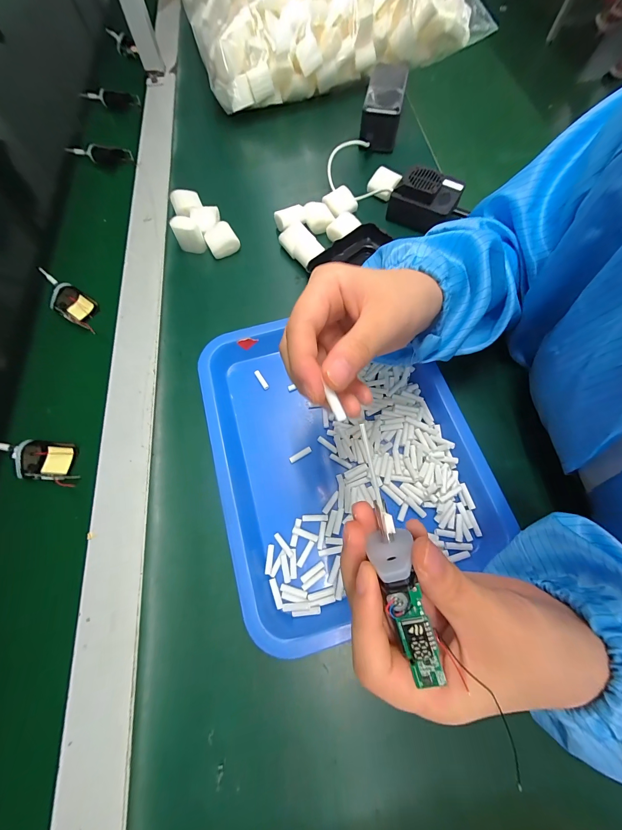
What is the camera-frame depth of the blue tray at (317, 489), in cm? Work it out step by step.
Opposite edges: (205, 347), (350, 638)
Actual size parallel to the image plane: about 30.2 cm
Apparent size = sqrt((350 - 205)^2 + (638 - 347)^2) = 325 px
Focal length: about 300 px
Distance = focal length * actual size / apparent size = 300 * 30.2 / 325 = 27.9 cm
